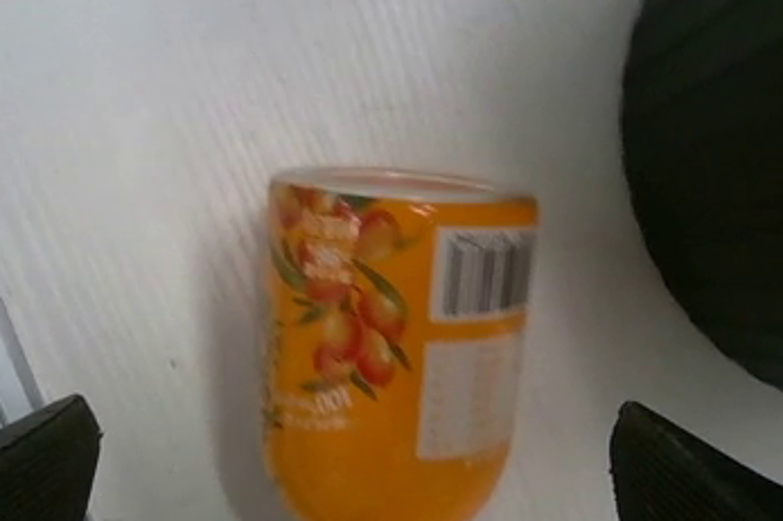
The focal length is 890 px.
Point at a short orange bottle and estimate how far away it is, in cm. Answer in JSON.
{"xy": [398, 276], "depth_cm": 17.9}
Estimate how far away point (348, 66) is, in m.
0.248
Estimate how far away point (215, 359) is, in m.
0.243
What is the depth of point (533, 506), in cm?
25.9
